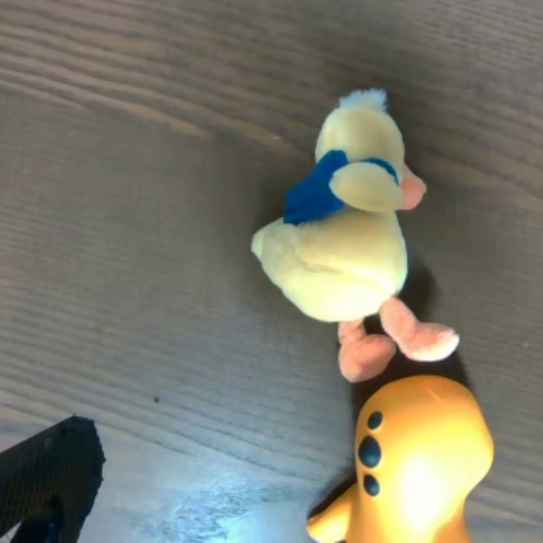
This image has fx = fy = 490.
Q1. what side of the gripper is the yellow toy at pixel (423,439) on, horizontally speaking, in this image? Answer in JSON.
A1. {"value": "right"}

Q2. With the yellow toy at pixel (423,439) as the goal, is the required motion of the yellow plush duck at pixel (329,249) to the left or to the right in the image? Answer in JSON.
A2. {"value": "right"}

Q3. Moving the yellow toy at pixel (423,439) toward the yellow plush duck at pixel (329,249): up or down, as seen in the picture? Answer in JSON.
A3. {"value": "up"}

